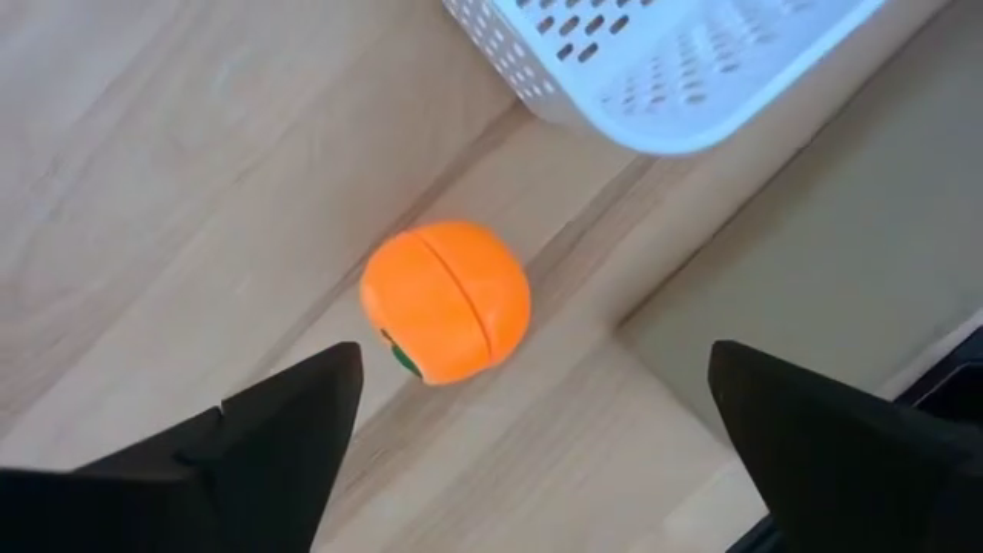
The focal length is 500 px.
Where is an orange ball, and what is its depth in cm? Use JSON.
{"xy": [446, 286], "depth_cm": 14.6}
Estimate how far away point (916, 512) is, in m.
0.06
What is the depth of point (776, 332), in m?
0.21
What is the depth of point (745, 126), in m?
0.19
